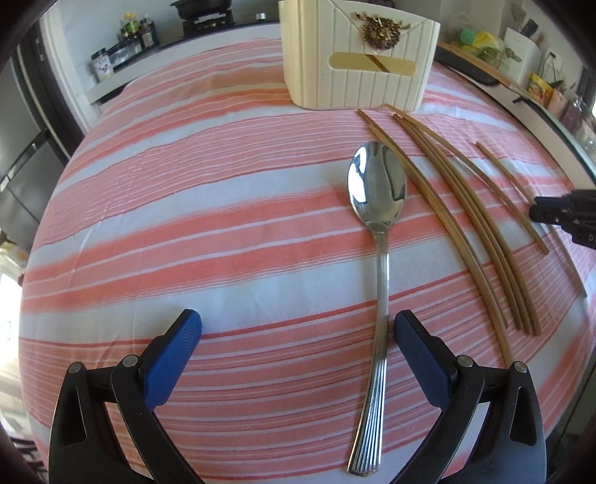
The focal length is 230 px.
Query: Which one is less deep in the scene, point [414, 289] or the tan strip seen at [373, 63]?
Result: point [414, 289]
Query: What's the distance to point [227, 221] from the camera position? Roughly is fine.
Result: 140 mm
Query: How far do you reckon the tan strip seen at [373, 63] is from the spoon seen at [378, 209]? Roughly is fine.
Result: 158 mm
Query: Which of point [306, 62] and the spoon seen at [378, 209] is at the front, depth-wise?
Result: the spoon seen at [378, 209]
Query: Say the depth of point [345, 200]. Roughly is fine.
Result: 146 mm
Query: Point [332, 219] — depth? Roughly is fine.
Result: 139 mm
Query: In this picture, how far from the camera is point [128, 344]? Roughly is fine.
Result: 100 mm
